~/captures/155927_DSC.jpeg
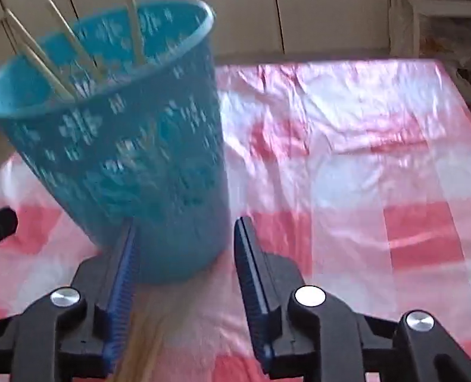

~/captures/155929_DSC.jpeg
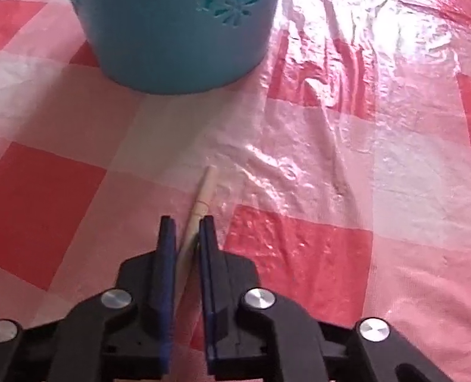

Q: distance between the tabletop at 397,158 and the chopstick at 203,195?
8.6 cm.
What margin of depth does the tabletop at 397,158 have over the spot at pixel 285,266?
2.4 cm.
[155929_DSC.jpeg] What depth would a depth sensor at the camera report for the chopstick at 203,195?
14.2 cm.
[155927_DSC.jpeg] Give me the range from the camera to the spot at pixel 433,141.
29.4 cm.
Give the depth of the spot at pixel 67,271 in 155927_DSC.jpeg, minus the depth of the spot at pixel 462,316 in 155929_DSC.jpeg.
14.7 cm.
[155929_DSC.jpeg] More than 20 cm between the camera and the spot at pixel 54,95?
No.
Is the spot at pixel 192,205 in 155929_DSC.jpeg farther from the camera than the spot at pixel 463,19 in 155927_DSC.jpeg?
No.
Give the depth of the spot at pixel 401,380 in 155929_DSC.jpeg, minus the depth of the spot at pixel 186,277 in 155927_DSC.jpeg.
-18.2 cm.
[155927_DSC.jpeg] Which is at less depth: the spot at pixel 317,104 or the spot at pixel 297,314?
The spot at pixel 297,314.
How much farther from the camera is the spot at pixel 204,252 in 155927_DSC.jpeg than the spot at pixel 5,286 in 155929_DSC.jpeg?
12.4 cm.
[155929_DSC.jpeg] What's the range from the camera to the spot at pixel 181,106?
16.3 cm.
